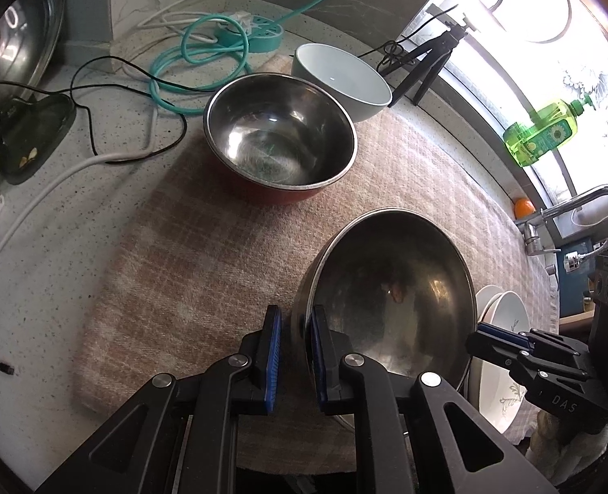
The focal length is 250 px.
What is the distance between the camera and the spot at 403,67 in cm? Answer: ~36.9 cm
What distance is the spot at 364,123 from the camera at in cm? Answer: ~27.5 cm
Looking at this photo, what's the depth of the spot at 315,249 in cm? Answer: ~20.2 cm
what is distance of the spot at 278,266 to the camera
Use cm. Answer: ~18.7 cm
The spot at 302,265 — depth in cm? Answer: ~19.4 cm
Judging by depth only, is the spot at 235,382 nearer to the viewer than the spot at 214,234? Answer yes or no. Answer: Yes
